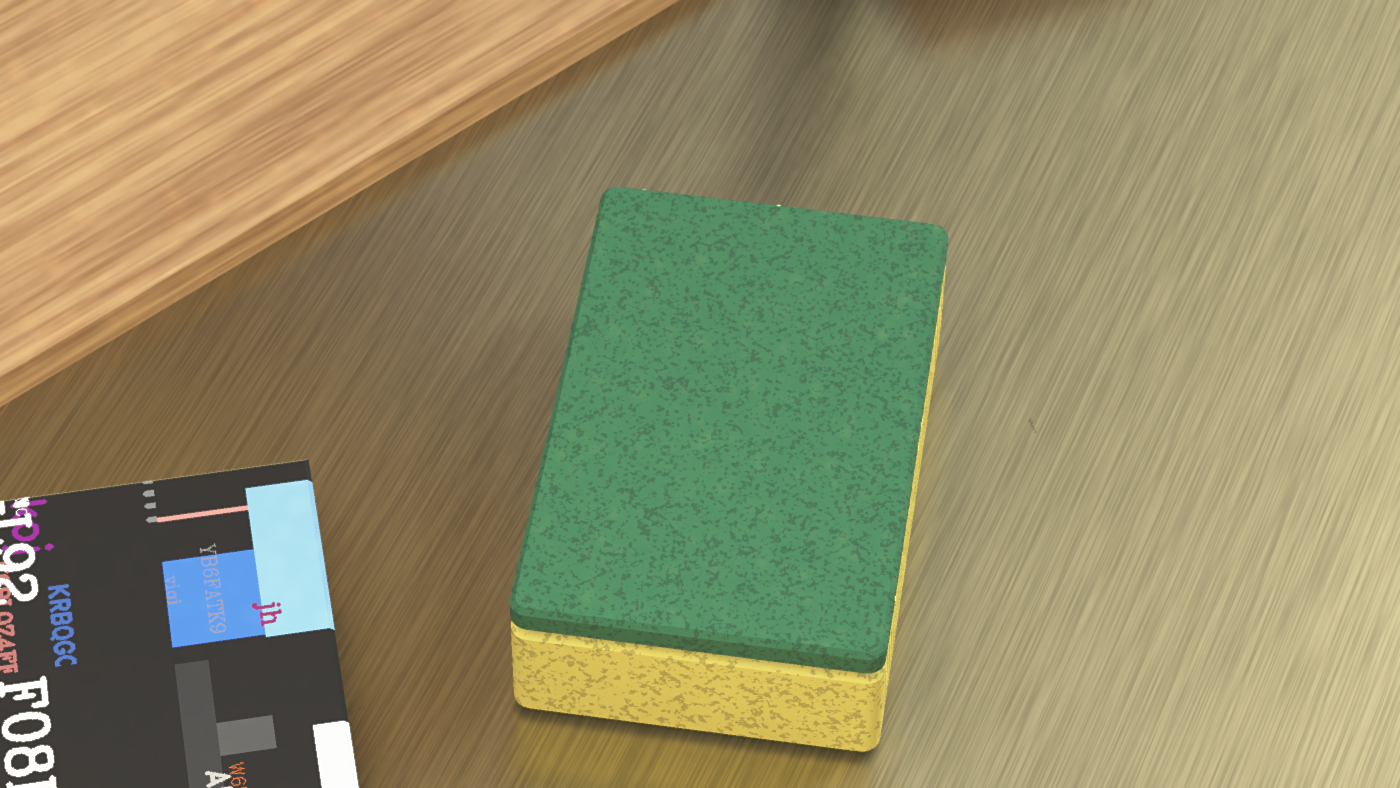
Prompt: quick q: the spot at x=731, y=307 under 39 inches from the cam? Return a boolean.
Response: True

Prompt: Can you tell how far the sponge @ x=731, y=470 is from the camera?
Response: Around 27.1 inches.

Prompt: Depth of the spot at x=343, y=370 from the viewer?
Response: Around 29.2 inches.

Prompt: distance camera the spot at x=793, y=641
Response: Around 26.2 inches.

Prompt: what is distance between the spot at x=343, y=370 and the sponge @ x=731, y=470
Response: Around 3.6 inches.

